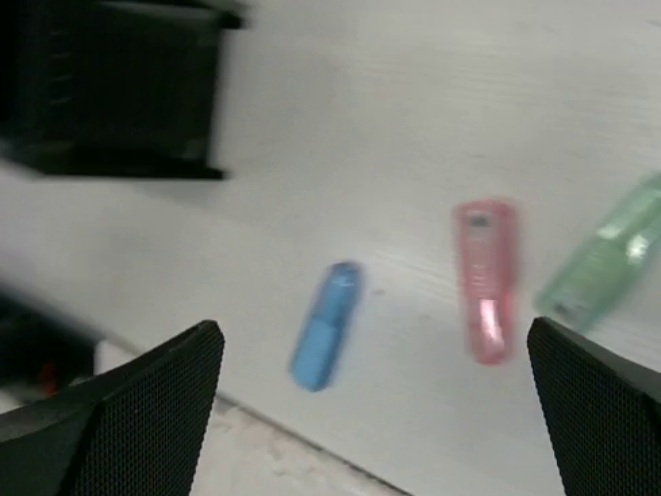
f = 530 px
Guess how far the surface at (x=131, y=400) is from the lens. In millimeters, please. Around 100 mm.
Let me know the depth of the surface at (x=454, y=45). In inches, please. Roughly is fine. Around 11 in.
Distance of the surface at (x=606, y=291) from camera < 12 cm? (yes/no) No.
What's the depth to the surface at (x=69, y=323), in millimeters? Around 488 mm.
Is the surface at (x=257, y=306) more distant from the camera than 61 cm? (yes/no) No.
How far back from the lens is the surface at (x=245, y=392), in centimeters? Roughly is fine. Around 38 cm.
